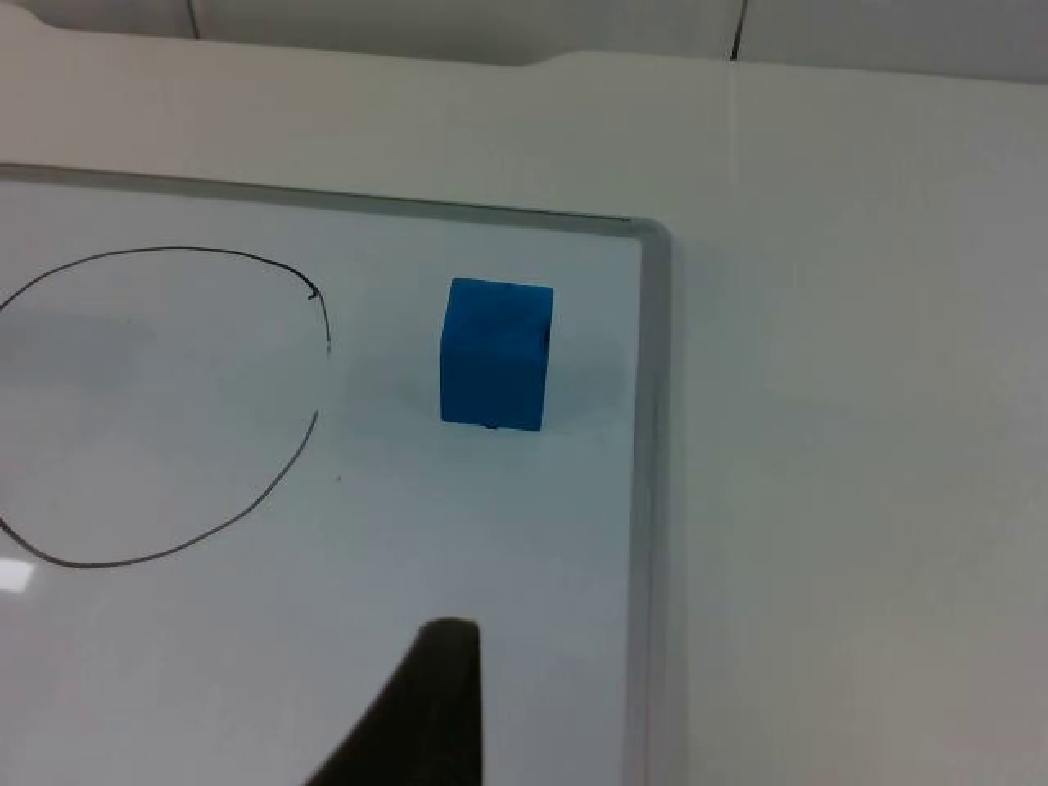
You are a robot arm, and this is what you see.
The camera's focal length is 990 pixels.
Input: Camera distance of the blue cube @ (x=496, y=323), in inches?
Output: 17.8 in.
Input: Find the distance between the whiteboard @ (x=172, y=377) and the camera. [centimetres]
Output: 49.6 cm.
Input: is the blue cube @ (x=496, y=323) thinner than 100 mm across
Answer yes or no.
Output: Yes.
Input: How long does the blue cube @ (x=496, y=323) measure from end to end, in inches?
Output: 2.7 in.
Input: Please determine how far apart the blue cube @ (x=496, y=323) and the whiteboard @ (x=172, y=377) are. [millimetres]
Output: 169 mm.
